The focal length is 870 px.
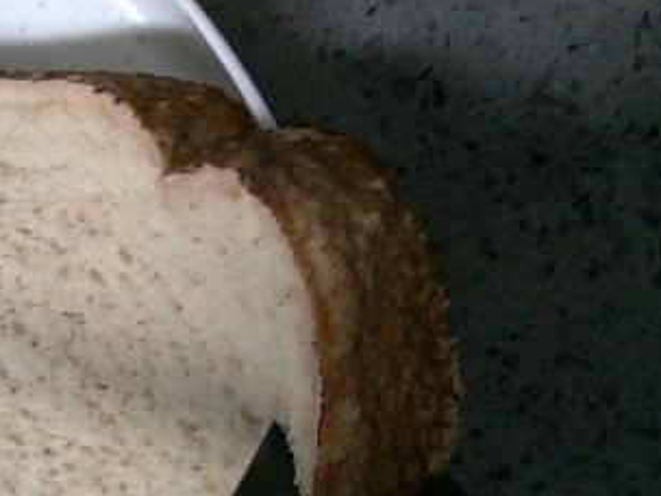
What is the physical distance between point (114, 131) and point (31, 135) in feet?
0.046

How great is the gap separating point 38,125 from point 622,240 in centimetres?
7.5

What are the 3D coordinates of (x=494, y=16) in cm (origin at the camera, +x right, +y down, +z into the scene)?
(2.1, -2.9, 11.2)

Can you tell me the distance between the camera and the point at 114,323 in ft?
0.357

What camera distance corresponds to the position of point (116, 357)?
11.0cm

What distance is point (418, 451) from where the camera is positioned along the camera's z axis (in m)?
0.088

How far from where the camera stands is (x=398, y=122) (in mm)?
118

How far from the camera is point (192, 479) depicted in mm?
109

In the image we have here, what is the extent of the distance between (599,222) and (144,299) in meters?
0.058

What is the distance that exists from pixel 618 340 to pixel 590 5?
0.138ft

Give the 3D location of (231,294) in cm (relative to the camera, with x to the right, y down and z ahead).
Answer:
(-1.1, 0.5, 9.7)

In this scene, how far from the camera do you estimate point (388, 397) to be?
85 millimetres

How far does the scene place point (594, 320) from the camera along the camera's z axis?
0.115 meters

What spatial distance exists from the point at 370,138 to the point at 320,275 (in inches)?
1.67

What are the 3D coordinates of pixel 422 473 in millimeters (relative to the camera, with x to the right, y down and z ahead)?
(9, 23, 88)

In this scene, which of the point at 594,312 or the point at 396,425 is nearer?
the point at 396,425

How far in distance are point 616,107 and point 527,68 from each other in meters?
0.012

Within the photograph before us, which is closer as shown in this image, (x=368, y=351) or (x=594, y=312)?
(x=368, y=351)

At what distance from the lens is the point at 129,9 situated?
0.399ft

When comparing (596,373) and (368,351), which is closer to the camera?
(368,351)

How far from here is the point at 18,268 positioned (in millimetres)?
114
